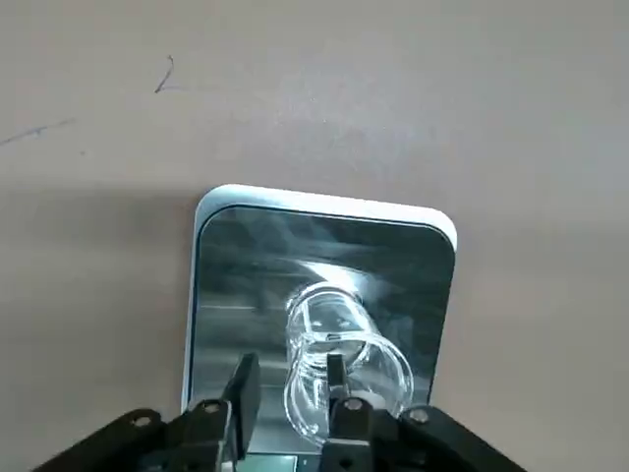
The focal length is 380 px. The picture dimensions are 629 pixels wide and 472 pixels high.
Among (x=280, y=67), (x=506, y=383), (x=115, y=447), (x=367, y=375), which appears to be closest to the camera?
(x=115, y=447)

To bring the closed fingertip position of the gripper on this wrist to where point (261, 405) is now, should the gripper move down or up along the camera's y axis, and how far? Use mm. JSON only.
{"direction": "down", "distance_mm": 41}

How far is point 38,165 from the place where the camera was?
0.668 ft

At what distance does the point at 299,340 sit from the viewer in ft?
0.636

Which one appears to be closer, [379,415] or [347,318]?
[379,415]

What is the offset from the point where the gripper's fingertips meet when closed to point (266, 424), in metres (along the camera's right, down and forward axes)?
(-0.020, 0.053, 0.062)

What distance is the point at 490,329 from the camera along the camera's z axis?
0.819ft

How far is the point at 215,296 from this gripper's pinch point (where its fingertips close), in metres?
0.068

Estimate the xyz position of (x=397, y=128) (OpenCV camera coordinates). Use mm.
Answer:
(47, -64, 221)

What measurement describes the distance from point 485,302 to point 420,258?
0.240 ft

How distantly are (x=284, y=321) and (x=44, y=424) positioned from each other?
0.163 meters

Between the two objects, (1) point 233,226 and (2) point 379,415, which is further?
(1) point 233,226

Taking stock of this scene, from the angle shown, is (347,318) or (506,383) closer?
(347,318)

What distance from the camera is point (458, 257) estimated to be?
0.782 feet

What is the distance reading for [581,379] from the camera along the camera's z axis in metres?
0.263

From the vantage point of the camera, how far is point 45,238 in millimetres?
210

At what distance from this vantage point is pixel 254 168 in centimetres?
21.6

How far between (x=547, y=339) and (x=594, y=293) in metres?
0.043

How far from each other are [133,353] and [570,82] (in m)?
0.309

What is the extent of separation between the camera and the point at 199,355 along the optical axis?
8.17 inches

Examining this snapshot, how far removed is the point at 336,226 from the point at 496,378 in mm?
161

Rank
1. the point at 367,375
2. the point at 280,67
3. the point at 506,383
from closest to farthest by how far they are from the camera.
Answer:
the point at 367,375
the point at 280,67
the point at 506,383

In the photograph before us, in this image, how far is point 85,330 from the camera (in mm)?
222

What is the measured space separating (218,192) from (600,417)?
30.4 cm

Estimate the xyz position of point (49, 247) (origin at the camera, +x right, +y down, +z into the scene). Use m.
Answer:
(-0.149, 0.005, 0.211)

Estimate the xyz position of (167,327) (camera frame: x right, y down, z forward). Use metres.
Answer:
(-0.089, 0.054, 0.227)

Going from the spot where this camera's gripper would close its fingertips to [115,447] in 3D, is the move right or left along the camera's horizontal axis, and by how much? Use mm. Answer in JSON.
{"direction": "left", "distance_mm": 40}
